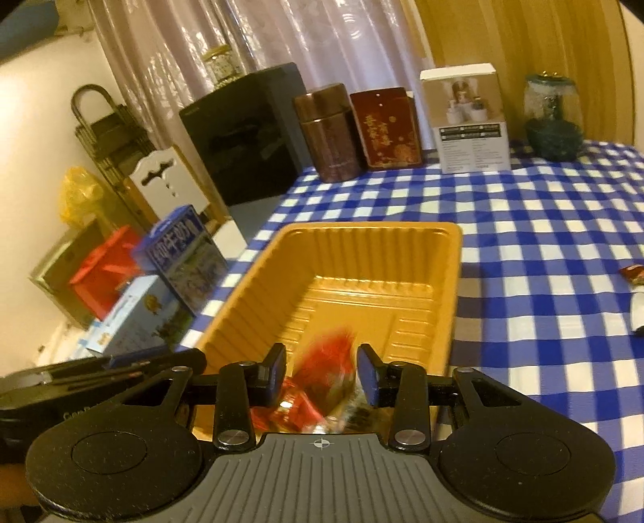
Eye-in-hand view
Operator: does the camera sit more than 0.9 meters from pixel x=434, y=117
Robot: No
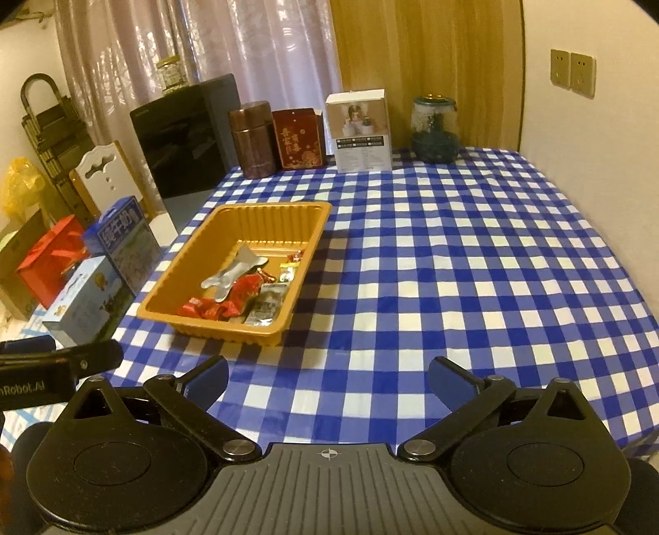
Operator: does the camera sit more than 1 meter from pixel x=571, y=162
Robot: No
